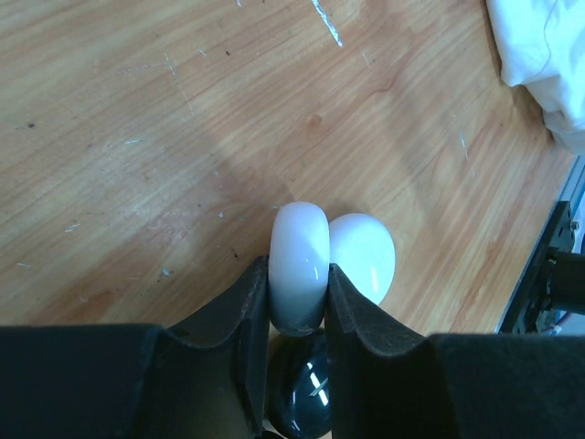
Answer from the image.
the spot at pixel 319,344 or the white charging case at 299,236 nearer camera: the white charging case at 299,236
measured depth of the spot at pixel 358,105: 18.4 centimetres
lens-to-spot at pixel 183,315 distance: 13.1 centimetres
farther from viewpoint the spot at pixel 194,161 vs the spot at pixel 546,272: the spot at pixel 546,272
